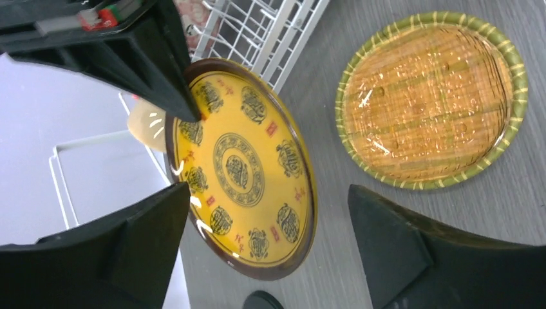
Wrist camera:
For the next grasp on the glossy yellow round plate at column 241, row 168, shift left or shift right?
Left, that's it.
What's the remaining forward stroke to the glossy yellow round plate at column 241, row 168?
38 millimetres ahead.
